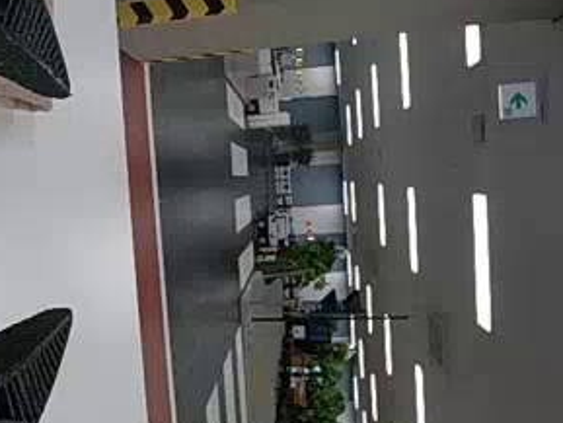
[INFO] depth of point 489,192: 383.8 cm
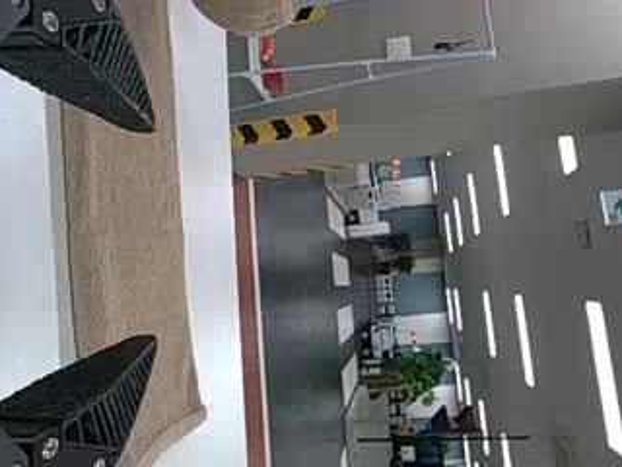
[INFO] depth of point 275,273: 361.3 cm
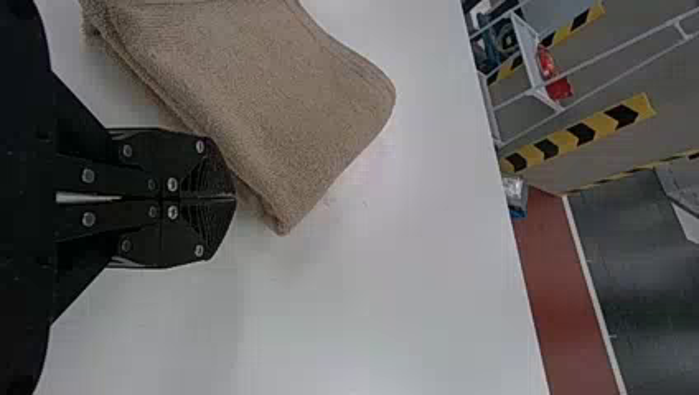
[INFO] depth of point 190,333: 20.8 cm
